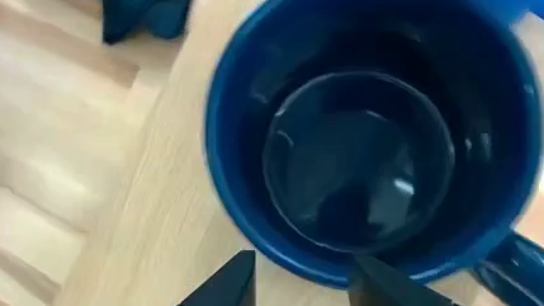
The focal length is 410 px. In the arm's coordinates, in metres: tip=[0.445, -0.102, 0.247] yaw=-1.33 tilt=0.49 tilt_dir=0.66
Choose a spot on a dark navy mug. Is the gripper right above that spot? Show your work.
Dark navy mug: at (378, 122)
Where the gripper would land: (349, 247)
Error right in the picture: about 0.021 m
Error up in the picture: about 0.063 m
Picture right, in the arm's axes = (cos(yaw), sin(yaw)) = (cos(-1.33), sin(-1.33)) = (0.238, -0.971)
Picture up, in the arm's axes = (-sin(yaw), cos(yaw)) = (0.971, 0.238)
Move = error right * picture right + error up * picture up = 0.021 * (0.238, -0.971) + 0.063 * (0.971, 0.238) = (0.066, -0.005) m
New position = tip + move = (0.445, -0.102) + (0.066, -0.005) = (0.511, -0.107) m
Distance to move = sqrt(0.066^2 + (-0.005)^2) = 0.066 m
Lined up (within 0.02 m)? 0.066 >= 0.02, so no
